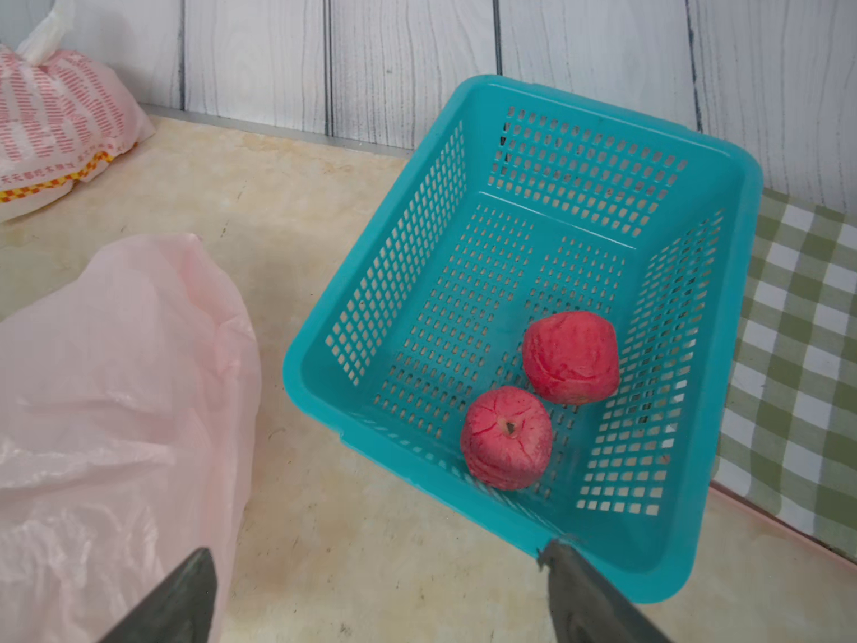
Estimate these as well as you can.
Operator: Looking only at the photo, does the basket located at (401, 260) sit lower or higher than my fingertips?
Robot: higher
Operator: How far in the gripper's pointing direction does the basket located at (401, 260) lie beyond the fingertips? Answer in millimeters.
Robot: 264 mm
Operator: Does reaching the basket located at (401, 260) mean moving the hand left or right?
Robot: right
